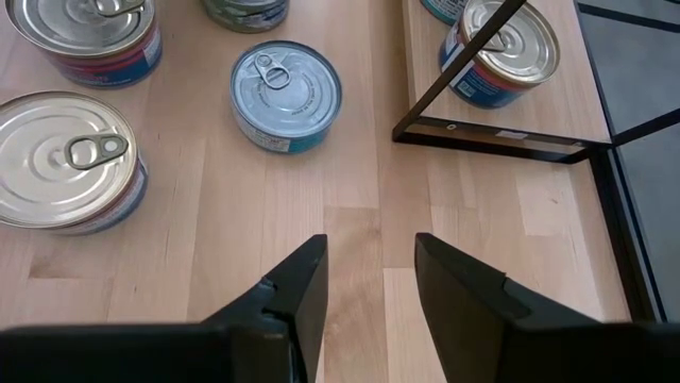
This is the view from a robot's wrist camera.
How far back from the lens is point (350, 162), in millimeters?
294
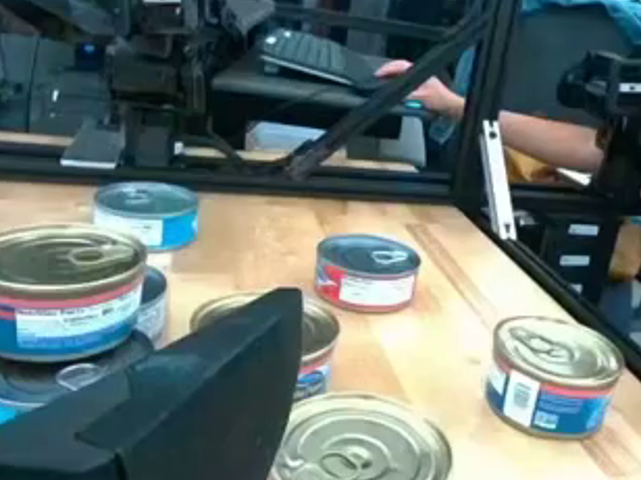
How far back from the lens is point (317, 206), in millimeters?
762
